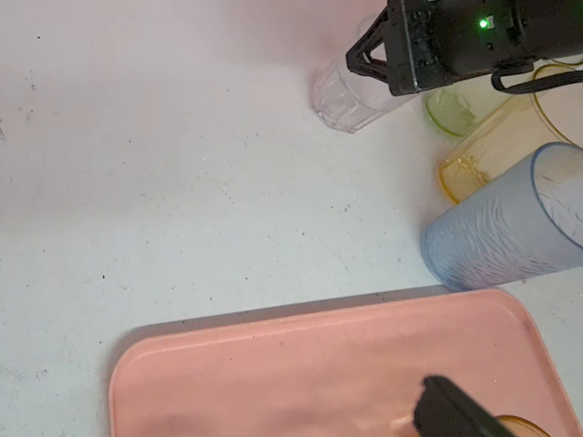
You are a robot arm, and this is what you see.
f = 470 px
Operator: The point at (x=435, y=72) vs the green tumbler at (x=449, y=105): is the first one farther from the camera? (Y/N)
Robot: N.
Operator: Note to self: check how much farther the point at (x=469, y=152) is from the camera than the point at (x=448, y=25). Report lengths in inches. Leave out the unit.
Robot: 5.8
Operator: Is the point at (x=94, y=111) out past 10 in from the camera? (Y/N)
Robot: Y.
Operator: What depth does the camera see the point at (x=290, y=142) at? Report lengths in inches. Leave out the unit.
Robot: 19.1
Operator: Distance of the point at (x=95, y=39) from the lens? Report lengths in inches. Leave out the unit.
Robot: 17.2
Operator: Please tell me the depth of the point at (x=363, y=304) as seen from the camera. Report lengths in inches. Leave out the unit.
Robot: 17.8
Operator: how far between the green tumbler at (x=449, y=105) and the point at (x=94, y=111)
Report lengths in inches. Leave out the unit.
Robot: 14.9
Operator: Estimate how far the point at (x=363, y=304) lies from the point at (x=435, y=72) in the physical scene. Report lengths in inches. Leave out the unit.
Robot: 7.7
